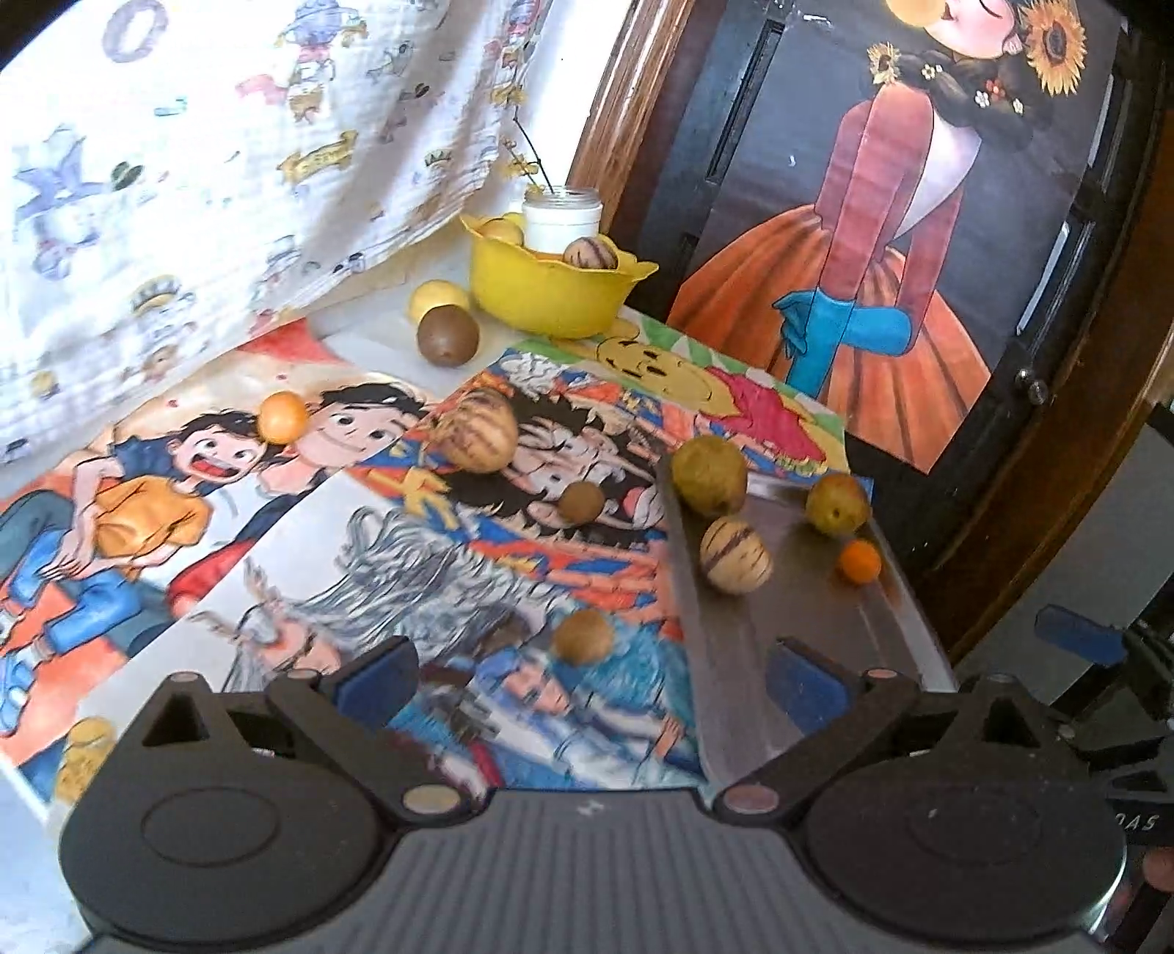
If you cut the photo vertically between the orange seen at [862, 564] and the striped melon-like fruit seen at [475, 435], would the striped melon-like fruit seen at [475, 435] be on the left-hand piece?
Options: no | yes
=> yes
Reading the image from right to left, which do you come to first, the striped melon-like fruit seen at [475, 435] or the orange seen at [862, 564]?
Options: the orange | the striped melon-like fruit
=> the orange
